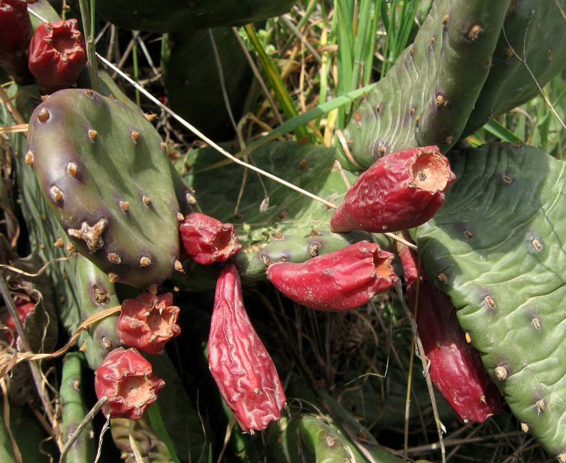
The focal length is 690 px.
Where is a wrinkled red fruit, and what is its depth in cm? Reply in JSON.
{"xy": [448, 349], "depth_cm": 18.2}
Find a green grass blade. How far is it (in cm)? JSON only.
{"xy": [310, 117], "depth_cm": 22.8}
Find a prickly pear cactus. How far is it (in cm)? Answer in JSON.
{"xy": [107, 184], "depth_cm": 16.0}
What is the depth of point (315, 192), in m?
0.222
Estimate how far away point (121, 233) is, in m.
0.155
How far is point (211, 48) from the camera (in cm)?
24.8
